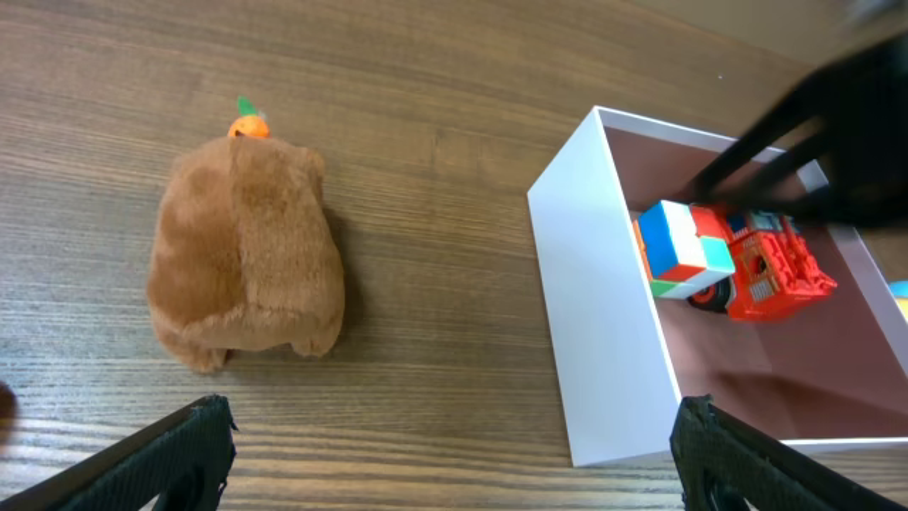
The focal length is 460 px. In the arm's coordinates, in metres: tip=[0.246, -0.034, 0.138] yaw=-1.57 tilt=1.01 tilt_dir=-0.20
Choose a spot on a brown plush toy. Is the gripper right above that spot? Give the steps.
Brown plush toy: pixel (247, 270)
Where the gripper would land: (353, 474)
Gap right in the image ≈ -0.057 m
Gap up in the image ≈ 0.064 m
Image right, in the arm's axes = (cos(yaw), sin(yaw)) = (cos(-1.57), sin(-1.57)) = (0.001, -1.000)
Image up, in the arm's axes = (-sin(yaw), cos(yaw)) = (1.000, 0.001)
Move = gap right × image right + gap up × image up = -0.057 × (0.001, -1.000) + 0.064 × (1.000, 0.001) = (0.064, 0.057) m
New position = tip + move = (0.246, -0.034) + (0.064, 0.057) = (0.310, 0.023) m
Length of the move = √(0.064² + 0.057²) = 0.086 m
Lined up (within 0.02 m)? 0.086 ≥ 0.02, so no
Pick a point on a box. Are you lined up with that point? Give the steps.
Box: pixel (802, 375)
Where the gripper would land: (353, 474)
Gap right in the image ≈ 0.289 m
Gap up in the image ≈ 0.068 m
Image right, in the arm's axes = (cos(yaw), sin(yaw)) = (cos(-1.57), sin(-1.57)) = (0.001, -1.000)
Image up, in the arm's axes = (-sin(yaw), cos(yaw)) = (1.000, 0.001)
Move = gap right × image right + gap up × image up = 0.289 × (0.001, -1.000) + 0.068 × (1.000, 0.001) = (0.068, -0.289) m
New position = tip + move = (0.246, -0.034) + (0.068, -0.289) = (0.314, -0.323) m
Length of the move = √(0.068² + (-0.289)²) = 0.297 m
Lined up (within 0.02 m)? 0.297 ≥ 0.02, so no
